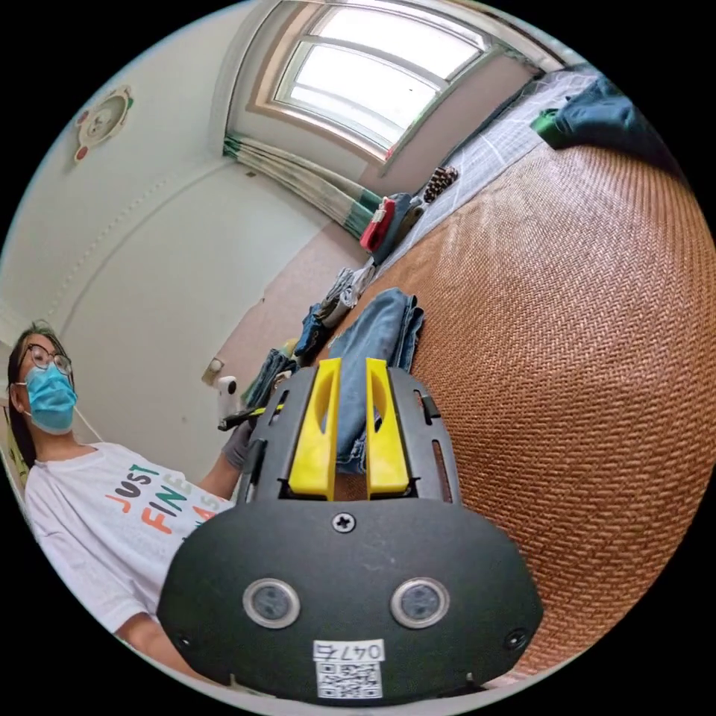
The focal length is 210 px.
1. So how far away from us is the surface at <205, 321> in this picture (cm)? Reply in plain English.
By my estimate, the surface at <205, 321> is 170.4 cm from the camera.
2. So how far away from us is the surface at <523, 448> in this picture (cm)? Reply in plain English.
By my estimate, the surface at <523, 448> is 12.2 cm from the camera.
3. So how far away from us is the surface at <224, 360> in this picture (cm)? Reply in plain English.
By my estimate, the surface at <224, 360> is 174.2 cm from the camera.
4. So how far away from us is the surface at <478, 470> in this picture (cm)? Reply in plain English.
By my estimate, the surface at <478, 470> is 14.7 cm from the camera.
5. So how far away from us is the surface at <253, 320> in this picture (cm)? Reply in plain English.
By my estimate, the surface at <253, 320> is 192.3 cm from the camera.
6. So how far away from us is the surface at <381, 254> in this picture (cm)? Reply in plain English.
By my estimate, the surface at <381, 254> is 110.2 cm from the camera.
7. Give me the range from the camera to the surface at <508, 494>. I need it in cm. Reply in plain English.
Along the camera's viewing axis, the surface at <508, 494> is 11.5 cm out.
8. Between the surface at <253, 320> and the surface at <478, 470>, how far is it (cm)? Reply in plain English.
Taking depth into account, the surface at <478, 470> and the surface at <253, 320> are 218.9 cm apart.
